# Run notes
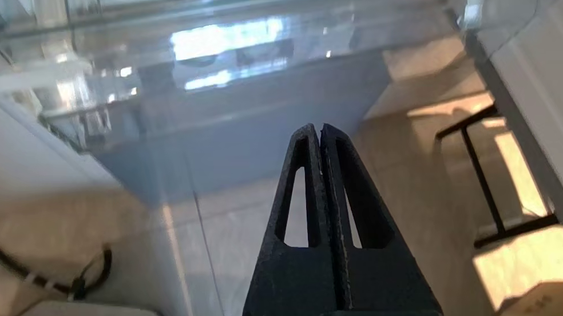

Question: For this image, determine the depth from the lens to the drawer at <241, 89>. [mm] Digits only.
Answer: 615

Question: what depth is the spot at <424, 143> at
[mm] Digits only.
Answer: 1400

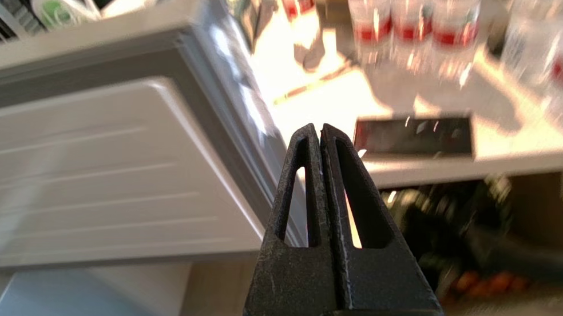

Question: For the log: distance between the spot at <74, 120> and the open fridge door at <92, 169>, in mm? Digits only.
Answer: 80

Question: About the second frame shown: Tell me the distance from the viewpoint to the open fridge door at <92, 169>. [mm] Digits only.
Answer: 424

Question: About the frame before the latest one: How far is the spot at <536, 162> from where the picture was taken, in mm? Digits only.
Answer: 432

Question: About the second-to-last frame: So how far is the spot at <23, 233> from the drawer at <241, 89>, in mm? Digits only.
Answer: 910

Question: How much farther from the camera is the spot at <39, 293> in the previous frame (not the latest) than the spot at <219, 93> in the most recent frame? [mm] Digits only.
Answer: 707

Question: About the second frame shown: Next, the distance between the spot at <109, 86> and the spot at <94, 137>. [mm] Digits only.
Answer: 79

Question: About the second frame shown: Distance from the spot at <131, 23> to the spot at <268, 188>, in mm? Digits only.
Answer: 234

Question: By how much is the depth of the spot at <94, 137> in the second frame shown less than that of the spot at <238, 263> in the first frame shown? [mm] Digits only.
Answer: 756

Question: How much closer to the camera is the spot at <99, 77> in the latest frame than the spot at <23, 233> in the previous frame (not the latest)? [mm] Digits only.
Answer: 778

